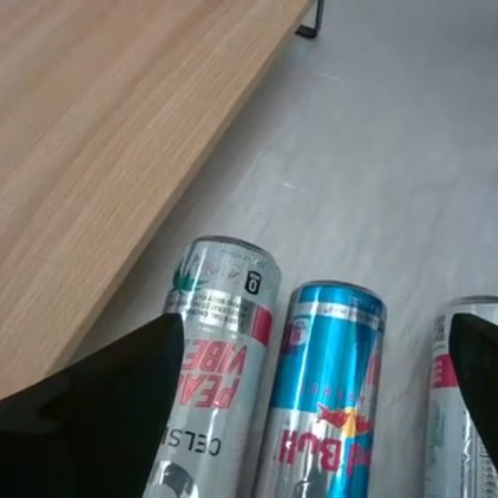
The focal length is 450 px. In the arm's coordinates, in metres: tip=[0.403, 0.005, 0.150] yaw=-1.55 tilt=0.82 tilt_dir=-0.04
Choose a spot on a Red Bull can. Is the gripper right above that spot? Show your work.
Red Bull can: at (316, 455)
Going straight down, the gripper lands at: (281, 402)
Offset right in the picture: about 0.015 m
Offset up in the picture: about -0.023 m
Picture right, in the arm's axes = (cos(yaw), sin(yaw)) = (cos(-1.55), sin(-1.55)) = (0.021, -1.000)
Picture up, in the arm's axes = (-sin(yaw), cos(yaw)) = (1.000, 0.021)
Move = offset right * picture right + offset up * picture up = 0.015 * (0.021, -1.000) + (-0.023) * (1.000, 0.021) = (-0.023, -0.015) m
Target = tip + move = (0.403, 0.005) + (-0.023, -0.015) = (0.380, -0.010) m
Distance to move = sqrt((-0.023)^2 + (-0.015)^2) = 0.027 m
Lined up (within 0.02 m)? 0.027 >= 0.02, so no
